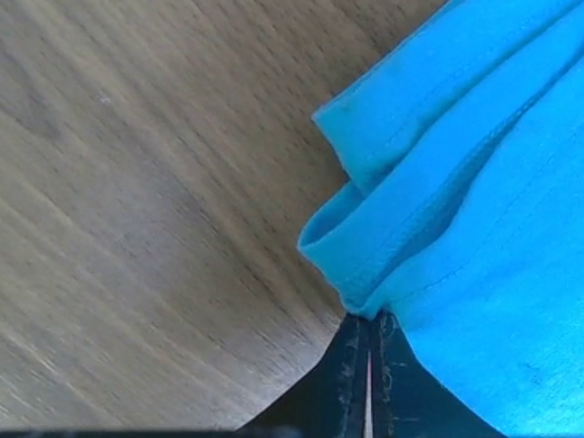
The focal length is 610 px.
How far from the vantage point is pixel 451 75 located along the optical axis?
13.9cm

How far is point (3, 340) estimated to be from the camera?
15.7cm

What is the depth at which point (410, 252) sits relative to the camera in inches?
5.83

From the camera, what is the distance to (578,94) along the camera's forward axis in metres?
0.139

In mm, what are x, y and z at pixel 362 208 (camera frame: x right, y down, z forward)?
(17, -3, 144)

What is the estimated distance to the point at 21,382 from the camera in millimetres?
160

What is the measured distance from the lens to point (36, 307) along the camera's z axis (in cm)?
15.5

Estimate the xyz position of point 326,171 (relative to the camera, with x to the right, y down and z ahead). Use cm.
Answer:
(0.8, -1.2, 14.7)

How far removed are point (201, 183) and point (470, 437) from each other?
0.094 m

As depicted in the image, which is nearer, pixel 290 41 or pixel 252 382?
pixel 290 41

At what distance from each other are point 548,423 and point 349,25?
117 millimetres

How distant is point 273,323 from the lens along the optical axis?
0.156m

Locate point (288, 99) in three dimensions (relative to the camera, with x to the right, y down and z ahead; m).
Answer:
(-0.001, -0.028, 0.143)

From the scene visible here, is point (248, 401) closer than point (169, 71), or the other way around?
point (169, 71)

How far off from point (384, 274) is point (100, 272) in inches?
2.69

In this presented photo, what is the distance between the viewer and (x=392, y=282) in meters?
0.148

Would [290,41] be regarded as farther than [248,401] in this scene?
No

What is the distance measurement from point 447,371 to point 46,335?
101 millimetres

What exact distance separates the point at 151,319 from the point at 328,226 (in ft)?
0.165

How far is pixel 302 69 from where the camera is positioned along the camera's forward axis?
0.141 m

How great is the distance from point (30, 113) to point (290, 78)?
0.190ft
